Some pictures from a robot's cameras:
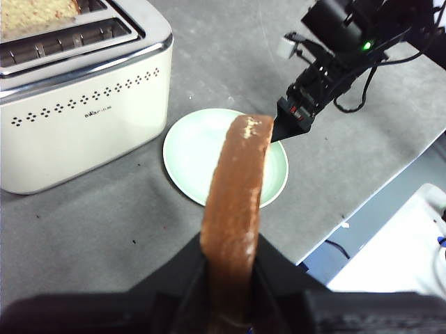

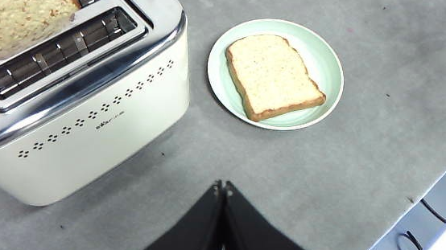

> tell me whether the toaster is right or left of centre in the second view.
left
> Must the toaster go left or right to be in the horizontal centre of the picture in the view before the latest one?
right
